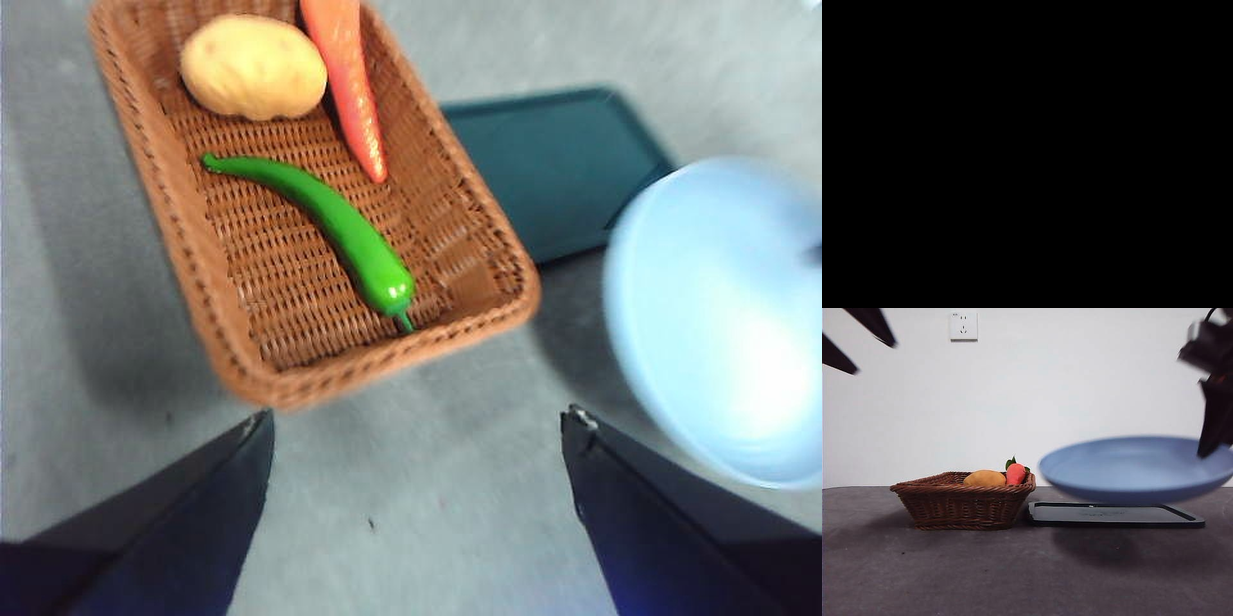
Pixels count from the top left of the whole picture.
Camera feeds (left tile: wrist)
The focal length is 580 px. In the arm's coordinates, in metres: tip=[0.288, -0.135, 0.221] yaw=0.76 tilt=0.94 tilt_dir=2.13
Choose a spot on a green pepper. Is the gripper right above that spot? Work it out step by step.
Green pepper: at (327, 225)
Spot straight below the gripper: (314, 564)
Error right in the picture: about -0.015 m (measured parallel to the ground, though from here the point appears right of the landing spot)
Error up in the picture: about 0.185 m
Picture right, in the arm's axes = (cos(yaw), sin(yaw)) = (cos(0.76), sin(0.76)) = (0.725, 0.689)
Picture up, in the arm's axes = (-sin(yaw), cos(yaw)) = (-0.689, 0.725)
Move = error right * picture right + error up * picture up = -0.015 * (0.725, 0.689) + 0.185 * (-0.689, 0.725) = (-0.138, 0.124) m
Target = tip + move = (0.288, -0.135) + (-0.138, 0.124) = (0.150, -0.011) m
Distance to move = sqrt((-0.138)^2 + 0.124^2) = 0.186 m
Lined up (within 0.02 m)? 0.186 >= 0.02, so no
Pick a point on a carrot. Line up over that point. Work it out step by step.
Carrot: at (348, 84)
Spot straight below the gripper: (314, 564)
Error right in the picture: about -0.012 m (measured parallel to the ground, though from here the point appears right of the landing spot)
Error up in the picture: about 0.290 m
Picture right, in the arm's axes = (cos(yaw), sin(yaw)) = (cos(0.76), sin(0.76)) = (0.725, 0.689)
Picture up, in the arm's axes = (-sin(yaw), cos(yaw)) = (-0.689, 0.725)
Move = error right * picture right + error up * picture up = -0.012 * (0.725, 0.689) + 0.290 * (-0.689, 0.725) = (-0.209, 0.202) m
Target = tip + move = (0.288, -0.135) + (-0.209, 0.202) = (0.079, 0.067) m
Distance to move = sqrt((-0.209)^2 + 0.202^2) = 0.291 m
Lined up to begin with (within 0.02 m)? 0.291 >= 0.02, so no
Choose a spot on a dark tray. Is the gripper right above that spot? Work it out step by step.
Dark tray: at (552, 160)
Spot straight below the gripper: (314, 564)
Error right in the picture: about 0.168 m
Error up in the picture: about 0.319 m
Picture right, in the arm's axes = (cos(yaw), sin(yaw)) = (cos(0.76), sin(0.76)) = (0.725, 0.689)
Picture up, in the arm's axes = (-sin(yaw), cos(yaw)) = (-0.689, 0.725)
Move = error right * picture right + error up * picture up = 0.168 * (0.725, 0.689) + 0.319 * (-0.689, 0.725) = (-0.098, 0.347) m
Target = tip + move = (0.288, -0.135) + (-0.098, 0.347) = (0.190, 0.212) m
Distance to move = sqrt((-0.098)^2 + 0.347^2) = 0.361 m
Lined up (within 0.02 m)? 0.361 >= 0.02, so no
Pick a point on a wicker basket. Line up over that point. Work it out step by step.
Wicker basket: at (374, 366)
Spot straight below the gripper: (314, 564)
Error right in the picture: about 0.015 m
Error up in the picture: about 0.084 m
Picture right, in the arm's axes = (cos(yaw), sin(yaw)) = (cos(0.76), sin(0.76)) = (0.725, 0.689)
Picture up, in the arm's axes = (-sin(yaw), cos(yaw)) = (-0.689, 0.725)
Move = error right * picture right + error up * picture up = 0.015 * (0.725, 0.689) + 0.084 * (-0.689, 0.725) = (-0.047, 0.071) m
Target = tip + move = (0.288, -0.135) + (-0.047, 0.071) = (0.241, -0.064) m
Distance to move = sqrt((-0.047)^2 + 0.071^2) = 0.085 m
Lined up to begin with (within 0.02 m)? 0.085 >= 0.02, so no
